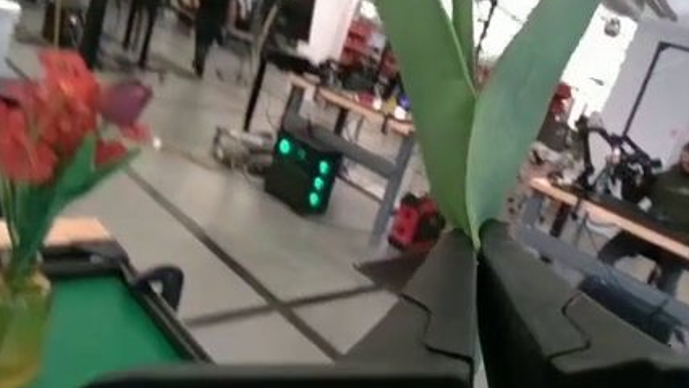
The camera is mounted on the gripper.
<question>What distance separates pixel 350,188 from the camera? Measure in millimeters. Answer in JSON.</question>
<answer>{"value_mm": 4408}</answer>
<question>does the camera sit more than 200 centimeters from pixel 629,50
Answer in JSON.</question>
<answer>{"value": true}</answer>
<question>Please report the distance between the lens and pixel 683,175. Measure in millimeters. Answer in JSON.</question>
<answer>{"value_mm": 2799}</answer>
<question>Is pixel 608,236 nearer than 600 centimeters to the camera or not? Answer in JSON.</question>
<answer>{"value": true}</answer>
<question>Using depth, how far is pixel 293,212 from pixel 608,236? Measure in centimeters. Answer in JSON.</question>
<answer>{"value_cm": 211.4}</answer>
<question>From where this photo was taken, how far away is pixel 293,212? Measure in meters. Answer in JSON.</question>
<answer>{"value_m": 3.761}</answer>
